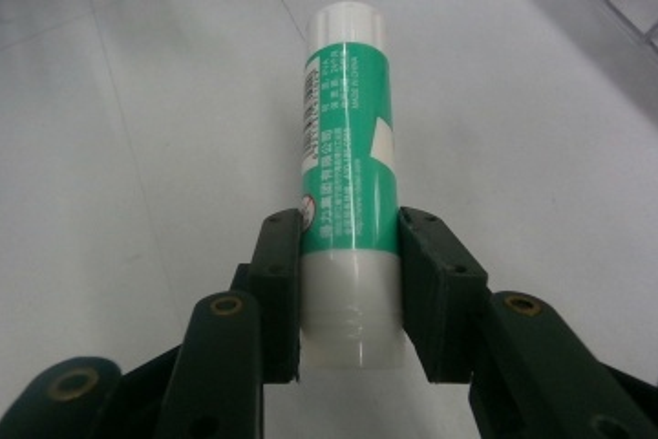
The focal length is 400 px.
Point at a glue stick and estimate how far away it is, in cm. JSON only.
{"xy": [350, 262], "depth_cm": 7.6}
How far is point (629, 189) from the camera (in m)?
0.145
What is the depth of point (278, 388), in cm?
13.6
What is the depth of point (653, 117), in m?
0.153
